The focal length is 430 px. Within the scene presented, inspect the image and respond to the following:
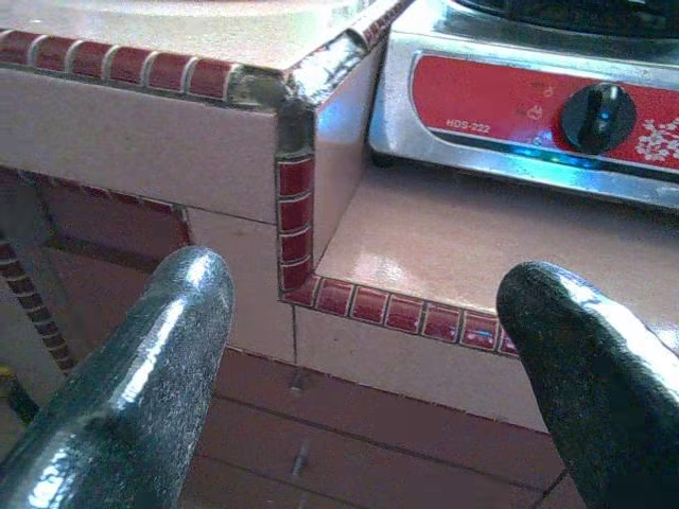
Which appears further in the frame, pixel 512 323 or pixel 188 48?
pixel 188 48

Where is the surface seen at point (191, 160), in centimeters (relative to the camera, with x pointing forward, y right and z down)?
(19.7, -7.0, -4.2)

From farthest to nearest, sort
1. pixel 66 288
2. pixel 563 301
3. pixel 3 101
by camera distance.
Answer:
pixel 66 288
pixel 3 101
pixel 563 301

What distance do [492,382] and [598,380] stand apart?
0.598ft

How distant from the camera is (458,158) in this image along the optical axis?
0.296 meters

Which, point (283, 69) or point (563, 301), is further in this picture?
point (283, 69)

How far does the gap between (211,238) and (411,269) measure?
11.4 centimetres

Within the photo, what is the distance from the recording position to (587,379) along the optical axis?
7.1cm

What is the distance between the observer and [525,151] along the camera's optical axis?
0.285 meters

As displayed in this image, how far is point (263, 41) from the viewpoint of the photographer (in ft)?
0.700

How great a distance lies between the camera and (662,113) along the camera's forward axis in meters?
0.268

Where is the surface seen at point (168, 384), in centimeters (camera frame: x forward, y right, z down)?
(6.4, -2.6, 2.0)

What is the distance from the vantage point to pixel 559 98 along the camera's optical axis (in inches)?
10.96

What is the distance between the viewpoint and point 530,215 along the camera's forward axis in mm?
312

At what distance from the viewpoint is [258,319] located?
0.856ft

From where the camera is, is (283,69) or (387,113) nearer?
(283,69)

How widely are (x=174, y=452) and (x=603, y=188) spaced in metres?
0.298

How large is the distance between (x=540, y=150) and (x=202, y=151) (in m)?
0.215

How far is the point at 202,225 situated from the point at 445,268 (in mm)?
140

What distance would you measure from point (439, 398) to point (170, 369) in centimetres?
22.4

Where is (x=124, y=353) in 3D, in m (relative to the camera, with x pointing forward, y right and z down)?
(0.062, -0.032, 0.015)

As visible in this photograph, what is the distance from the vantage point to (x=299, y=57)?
0.643 ft

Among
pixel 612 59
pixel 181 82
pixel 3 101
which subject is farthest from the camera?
pixel 612 59
